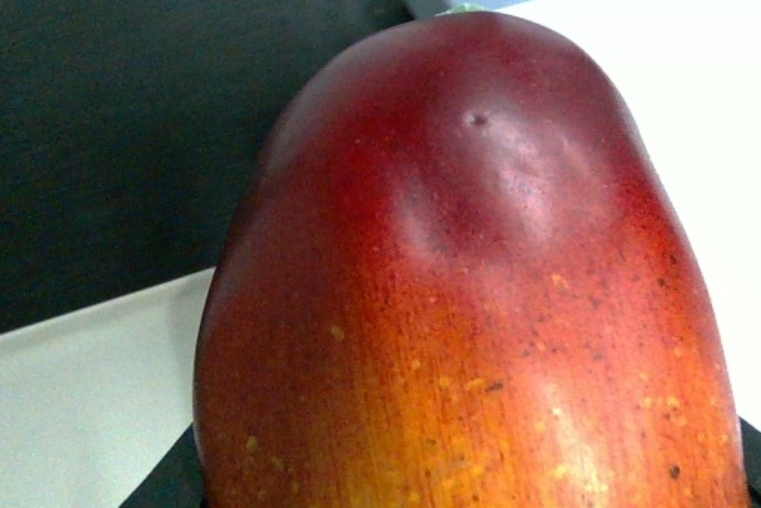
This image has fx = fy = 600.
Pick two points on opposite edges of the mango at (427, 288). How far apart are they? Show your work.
Real size ≈ 6.1 cm
Edge pixels: (210, 288), (705, 288)
Apparent size = 705 − 210 = 495 px
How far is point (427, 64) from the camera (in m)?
0.08
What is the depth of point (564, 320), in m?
0.06
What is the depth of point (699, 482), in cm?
6.0
